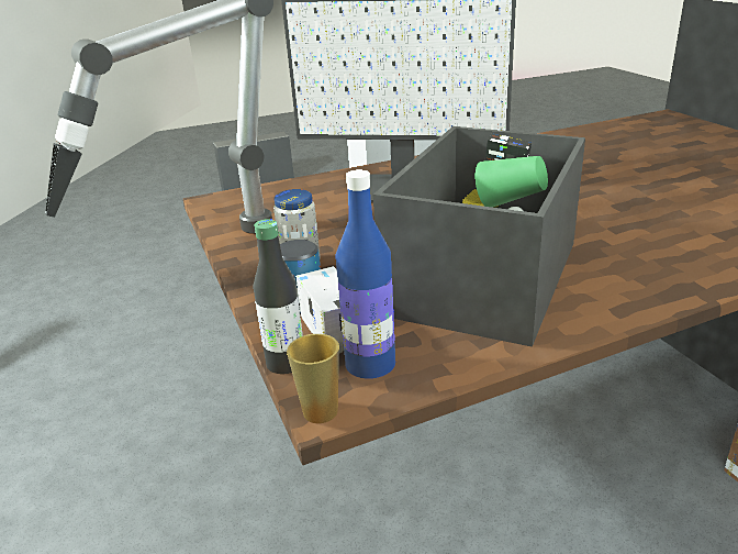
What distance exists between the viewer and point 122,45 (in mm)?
1139

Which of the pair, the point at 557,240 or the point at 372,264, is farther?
the point at 557,240

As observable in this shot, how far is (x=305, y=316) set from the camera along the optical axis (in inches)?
41.78

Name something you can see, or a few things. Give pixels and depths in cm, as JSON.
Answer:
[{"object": "bottle", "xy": [365, 287], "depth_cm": 86.3}, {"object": "monitor", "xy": [399, 69], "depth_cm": 142.9}, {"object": "cup", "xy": [510, 179], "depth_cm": 111.5}]

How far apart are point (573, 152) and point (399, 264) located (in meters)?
0.378

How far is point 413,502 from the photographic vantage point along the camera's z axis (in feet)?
5.858

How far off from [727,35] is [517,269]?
1414 mm

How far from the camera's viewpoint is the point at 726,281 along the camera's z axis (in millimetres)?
1114

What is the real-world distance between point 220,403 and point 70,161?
4.094 ft

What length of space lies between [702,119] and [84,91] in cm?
177.2

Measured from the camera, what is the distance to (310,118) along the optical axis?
1521 millimetres

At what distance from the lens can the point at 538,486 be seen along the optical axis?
1.803 metres

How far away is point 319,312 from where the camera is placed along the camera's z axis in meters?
0.975

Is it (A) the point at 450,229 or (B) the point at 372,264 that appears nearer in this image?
(B) the point at 372,264

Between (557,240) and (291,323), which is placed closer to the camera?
(291,323)

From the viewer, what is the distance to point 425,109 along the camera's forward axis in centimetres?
146.2

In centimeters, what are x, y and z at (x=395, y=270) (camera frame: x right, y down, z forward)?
(4.4, -1.0, 102.5)

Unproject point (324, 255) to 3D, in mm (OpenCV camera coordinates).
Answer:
(-88, -43, 1290)
